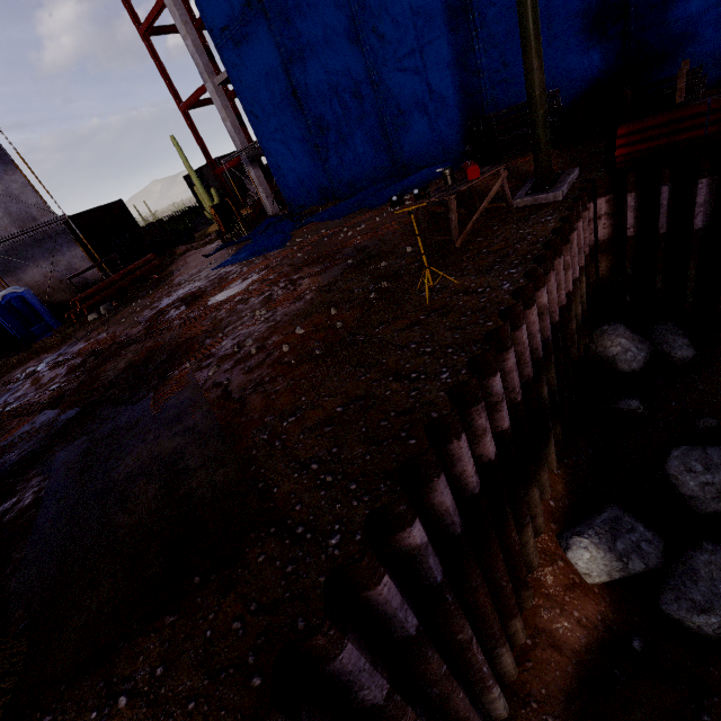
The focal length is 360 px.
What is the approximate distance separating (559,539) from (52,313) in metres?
22.4

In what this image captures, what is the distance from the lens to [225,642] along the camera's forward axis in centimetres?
247

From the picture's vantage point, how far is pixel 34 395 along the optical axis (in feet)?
31.9

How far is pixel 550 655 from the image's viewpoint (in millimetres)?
5820

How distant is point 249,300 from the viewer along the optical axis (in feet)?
30.1

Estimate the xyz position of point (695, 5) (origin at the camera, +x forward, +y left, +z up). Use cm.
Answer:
(877, -815, 864)

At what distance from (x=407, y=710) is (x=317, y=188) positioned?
65.5ft

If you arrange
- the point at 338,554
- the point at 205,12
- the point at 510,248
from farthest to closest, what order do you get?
the point at 205,12 → the point at 510,248 → the point at 338,554

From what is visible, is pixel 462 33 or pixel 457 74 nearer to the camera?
pixel 462 33

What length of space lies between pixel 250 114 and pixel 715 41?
58.4ft

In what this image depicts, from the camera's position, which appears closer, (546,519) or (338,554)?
(338,554)

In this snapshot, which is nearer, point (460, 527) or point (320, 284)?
point (460, 527)

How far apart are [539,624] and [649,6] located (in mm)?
14449

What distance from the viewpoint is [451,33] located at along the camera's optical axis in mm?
11805

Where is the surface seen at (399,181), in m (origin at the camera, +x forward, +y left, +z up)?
(13.89, -1.50, 6.88)

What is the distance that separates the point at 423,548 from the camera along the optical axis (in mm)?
3154

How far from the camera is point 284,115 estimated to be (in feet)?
56.6

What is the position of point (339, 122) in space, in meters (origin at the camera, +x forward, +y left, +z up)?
(15.90, 0.92, 10.51)

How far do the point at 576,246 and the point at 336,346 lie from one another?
4774 millimetres

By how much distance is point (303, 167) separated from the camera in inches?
728

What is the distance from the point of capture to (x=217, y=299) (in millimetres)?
11031

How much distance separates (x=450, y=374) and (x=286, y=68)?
59.2ft

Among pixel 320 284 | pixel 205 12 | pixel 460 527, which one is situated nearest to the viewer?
pixel 460 527
